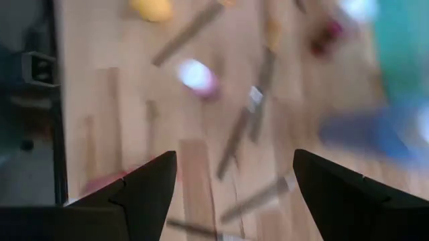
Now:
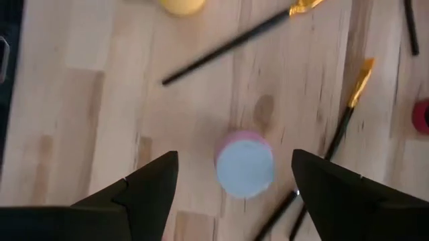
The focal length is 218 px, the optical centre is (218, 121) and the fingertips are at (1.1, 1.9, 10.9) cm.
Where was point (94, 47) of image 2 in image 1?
[109, 51]
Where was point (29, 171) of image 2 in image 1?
[82, 140]
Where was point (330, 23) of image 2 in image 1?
[249, 6]
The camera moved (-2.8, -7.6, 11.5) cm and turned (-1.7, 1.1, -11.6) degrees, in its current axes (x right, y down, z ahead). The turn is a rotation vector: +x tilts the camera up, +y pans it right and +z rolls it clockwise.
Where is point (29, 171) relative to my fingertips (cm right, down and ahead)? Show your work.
Same point in image 1: (82, 140)
Lens distortion: small
Without the rotation = (82, 140) rotated by (1.7, -1.1, 11.6) degrees = (76, 105)
Shift in y = 105 - 171 = -66 px
Pixels from centre = 105 - 121 = -16 px
Depth = (focal length · move down - pixels from centre · move ahead) / shift = (218 · (-7.6) - (-16) · 11.5) / (-66) = (-1656.8 - (-184)) / (-66) = -1472.8 / (-66) = 22.3 cm
Right of the camera ≈ -19.7 cm
Down from the camera ≈ 5.2 cm
From the fingertips = (right, down, depth) - fingertips = (-19.7, 5.2, 22.3) - (1.1, 1.9, 10.9) = (-20.8, 3.3, 11.4) cm
Would closing now pinch that exact spot? no
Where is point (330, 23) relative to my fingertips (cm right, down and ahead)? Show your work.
Same point in image 1: (249, 6)
Lens distortion: small
Without the rotation = (249, 6) rotated by (1.7, -1.1, 11.6) degrees = (269, 6)
Shift in x = 269 - 330 = -61 px
Pixels from centre = 269 - 218 = 51 px
Depth = (focal length · move right - pixels from centre · move ahead) / shift = (218 · (-2.8) - 51 · 11.5) / (-61) = (-610.4 - 586.5) / (-61) = -1196.9 / (-61) = 19.6 cm
Right of the camera ≈ 10.2 cm
Down from the camera ≈ -9.0 cm
From the fingertips = (right, down, depth) - fingertips = (10.2, -9.0, 19.6) - (1.1, 1.9, 10.9) = (9.1, -10.9, 8.7) cm
Would closing now pinch that exact spot? no
